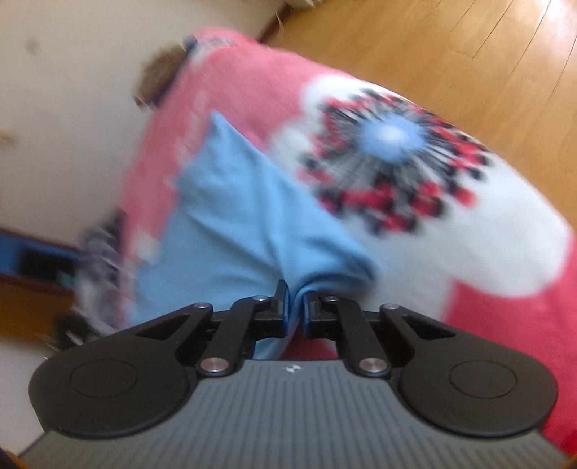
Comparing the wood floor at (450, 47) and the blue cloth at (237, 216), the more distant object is the wood floor.
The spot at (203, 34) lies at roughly 0.674 m from the camera.
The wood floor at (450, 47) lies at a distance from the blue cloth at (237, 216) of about 0.842 m.
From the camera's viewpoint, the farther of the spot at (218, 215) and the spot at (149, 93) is the spot at (149, 93).
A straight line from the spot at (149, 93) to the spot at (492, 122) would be 0.930 m long.
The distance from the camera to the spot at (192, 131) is 0.390 m.
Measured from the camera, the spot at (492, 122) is 0.492 m away.
